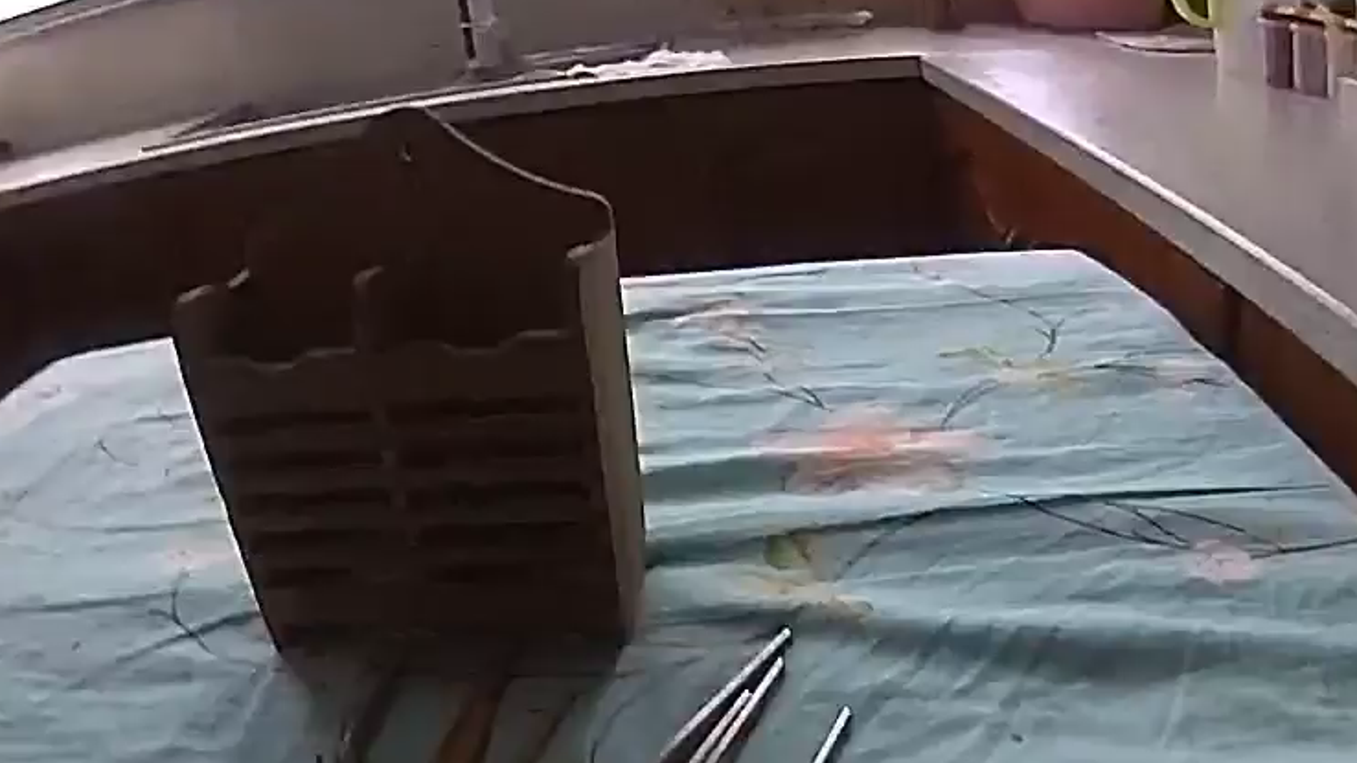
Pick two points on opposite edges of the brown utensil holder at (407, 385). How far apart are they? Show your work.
Real size ≈ 19.6 cm
Edges: (376, 121), (432, 653)
Size in the image = √((432 − 376)² + (653 − 121)²) = 535 px
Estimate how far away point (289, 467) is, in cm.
38.3
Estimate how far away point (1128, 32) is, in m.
1.599
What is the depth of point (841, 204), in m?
1.489
